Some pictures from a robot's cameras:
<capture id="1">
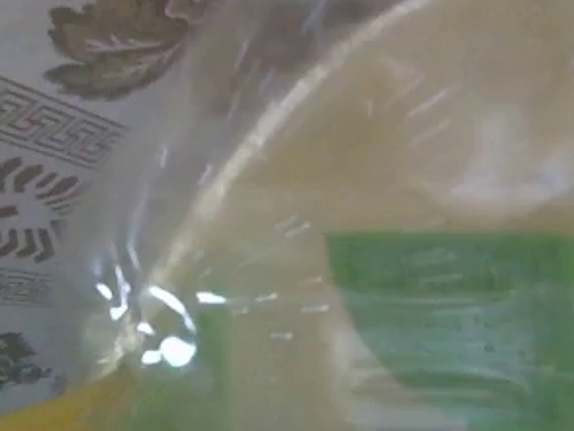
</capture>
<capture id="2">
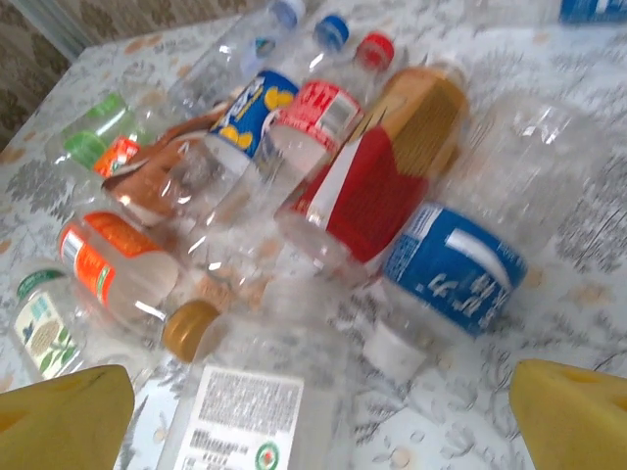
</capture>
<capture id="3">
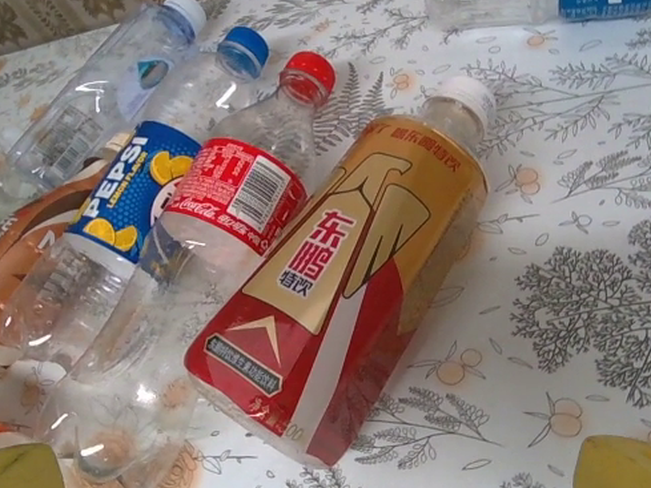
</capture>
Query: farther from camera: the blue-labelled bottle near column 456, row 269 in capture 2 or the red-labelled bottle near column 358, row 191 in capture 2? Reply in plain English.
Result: For the blue-labelled bottle near column 456, row 269 in capture 2 versus the red-labelled bottle near column 358, row 191 in capture 2, the deeper object is the red-labelled bottle.
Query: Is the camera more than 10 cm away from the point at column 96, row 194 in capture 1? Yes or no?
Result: yes
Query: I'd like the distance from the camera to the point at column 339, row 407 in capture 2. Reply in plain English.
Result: The point at column 339, row 407 in capture 2 is at a depth of 21.4 cm.
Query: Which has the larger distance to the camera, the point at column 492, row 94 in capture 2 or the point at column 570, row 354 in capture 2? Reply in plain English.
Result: Between the point at column 492, row 94 in capture 2 and the point at column 570, row 354 in capture 2, the object deeper in the scene is the point at column 492, row 94 in capture 2.
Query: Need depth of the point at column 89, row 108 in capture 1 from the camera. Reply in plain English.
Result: The picture puts the point at column 89, row 108 in capture 1 at a depth of 16.0 cm.
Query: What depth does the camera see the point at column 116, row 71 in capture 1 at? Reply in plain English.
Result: The point at column 116, row 71 in capture 1 lies at roughly 15.3 cm from the camera.
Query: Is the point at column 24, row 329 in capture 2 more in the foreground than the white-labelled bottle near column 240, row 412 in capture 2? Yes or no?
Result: no
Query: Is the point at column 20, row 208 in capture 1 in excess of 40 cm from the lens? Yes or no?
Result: no
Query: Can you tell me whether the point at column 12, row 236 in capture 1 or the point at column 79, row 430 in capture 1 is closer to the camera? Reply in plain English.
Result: The nearer to the camera, of the point at column 12, row 236 in capture 1 and the point at column 79, row 430 in capture 1, is the point at column 79, row 430 in capture 1.
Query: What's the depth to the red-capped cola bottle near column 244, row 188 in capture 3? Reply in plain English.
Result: The camera is separated from the red-capped cola bottle near column 244, row 188 in capture 3 by 24.3 cm.
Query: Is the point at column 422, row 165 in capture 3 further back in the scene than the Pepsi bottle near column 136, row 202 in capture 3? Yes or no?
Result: no
